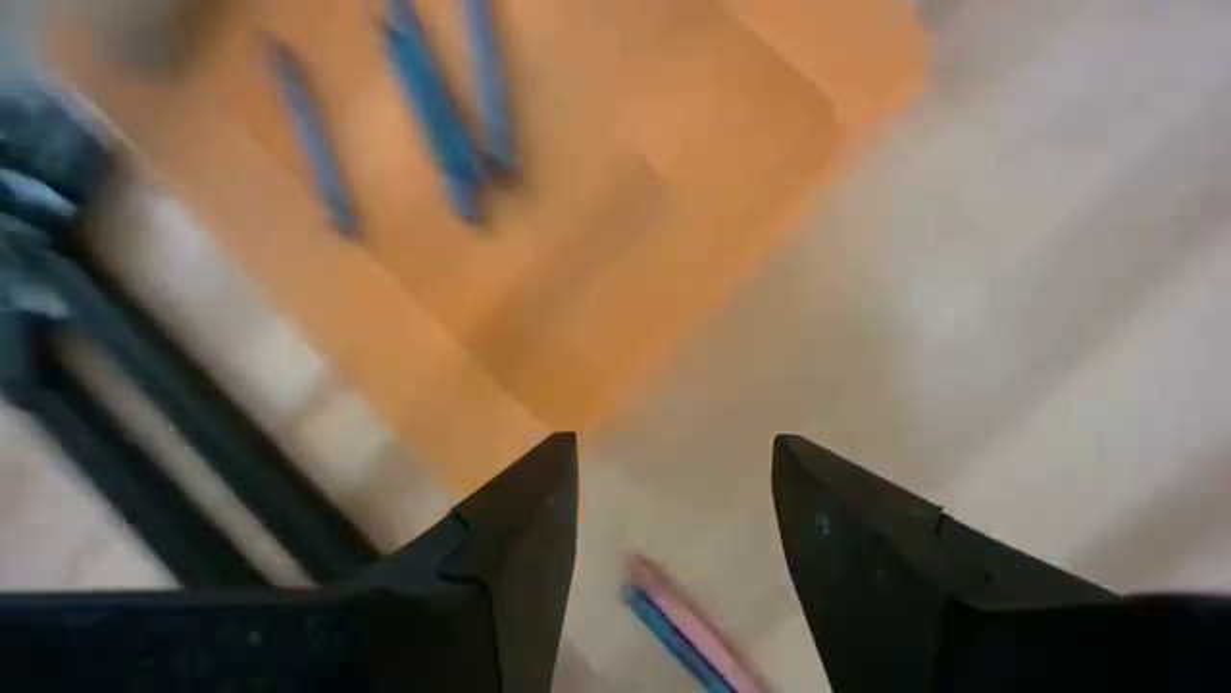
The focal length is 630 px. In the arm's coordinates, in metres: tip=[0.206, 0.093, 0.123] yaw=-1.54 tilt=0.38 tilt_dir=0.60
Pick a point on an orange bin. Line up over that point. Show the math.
Orange bin: pixel (635, 212)
Spot straight below the gripper: (722, 392)
Offset right in the picture ≈ -0.032 m
Offset up in the picture ≈ 0.069 m
Picture right, in the arm's axes = (cos(yaw), sin(yaw)) = (cos(-1.54), sin(-1.54)) = (0.031, -1.000)
Picture up, in the arm's axes = (-sin(yaw), cos(yaw)) = (1.000, 0.031)
Move = offset right × picture right + offset up × picture up = -0.032 × (0.031, -1.000) + 0.069 × (1.000, 0.031) = (0.068, 0.034) m
New position = tip + move = (0.206, 0.093) + (0.068, 0.034) = (0.274, 0.127) m
Length of the move = √(0.068² + 0.034²) = 0.076 m
Lined up to begin with (within 0.02 m)? 0.076 ≥ 0.02, so no
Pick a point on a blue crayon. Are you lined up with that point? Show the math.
Blue crayon: pixel (678, 641)
Spot straight below the gripper: (722, 392)
Offset right in the picture ≈ -0.017 m
Offset up in the picture ≈ -0.102 m
Picture right, in the arm's axes = (cos(yaw), sin(yaw)) = (cos(-1.54), sin(-1.54)) = (0.031, -1.000)
Picture up, in the arm's axes = (-sin(yaw), cos(yaw)) = (1.000, 0.031)
Move = offset right × picture right + offset up × picture up = -0.017 × (0.031, -1.000) + (-0.102) × (1.000, 0.031) = (-0.103, 0.014) m
New position = tip + move = (0.206, 0.093) + (-0.103, 0.014) = (0.103, 0.107) m
Length of the move = √((-0.103)² + 0.014²) = 0.104 m
Lined up (within 0.02 m)? 0.104 ≥ 0.02, so no
